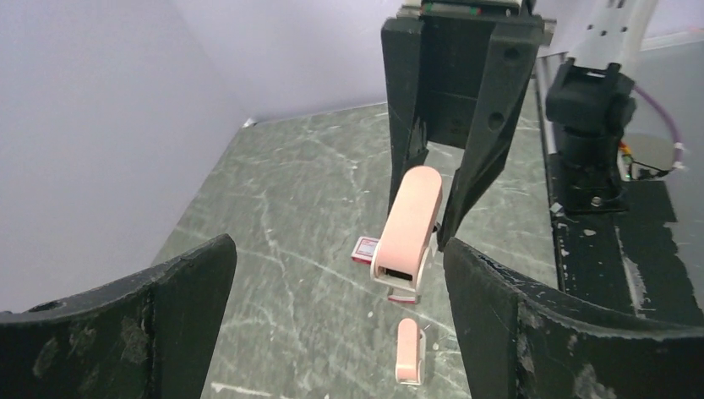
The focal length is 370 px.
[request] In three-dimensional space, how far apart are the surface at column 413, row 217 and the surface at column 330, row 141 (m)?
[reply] Around 0.605m.
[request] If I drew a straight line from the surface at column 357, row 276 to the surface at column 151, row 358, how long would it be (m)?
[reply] Around 0.447m.
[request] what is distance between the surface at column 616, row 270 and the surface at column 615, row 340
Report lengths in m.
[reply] Around 0.441m.
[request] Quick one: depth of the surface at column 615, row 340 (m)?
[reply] Around 0.052m.
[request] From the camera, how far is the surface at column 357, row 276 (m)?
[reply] Around 0.525m.
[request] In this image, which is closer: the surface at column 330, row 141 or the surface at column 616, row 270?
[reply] The surface at column 616, row 270.
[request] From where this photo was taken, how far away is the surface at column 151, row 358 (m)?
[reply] Around 0.087m.
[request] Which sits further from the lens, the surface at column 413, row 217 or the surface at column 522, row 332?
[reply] The surface at column 413, row 217.
